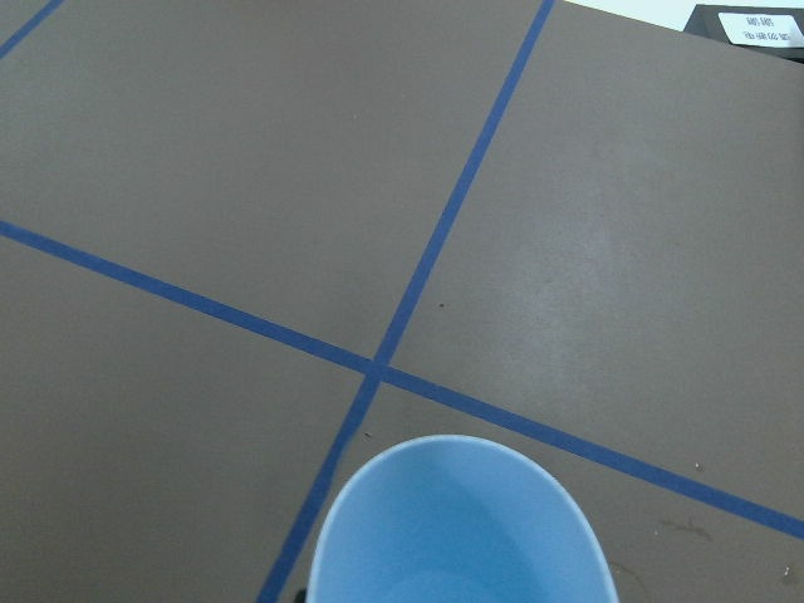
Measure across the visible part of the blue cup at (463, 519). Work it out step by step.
Real span ≈ 6.1 cm
Opposite edges: (327, 519), (586, 519)
Span in pixels = 586 − 327 = 259 px
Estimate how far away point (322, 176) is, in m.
0.423
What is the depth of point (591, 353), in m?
0.360
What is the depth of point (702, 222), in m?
0.413
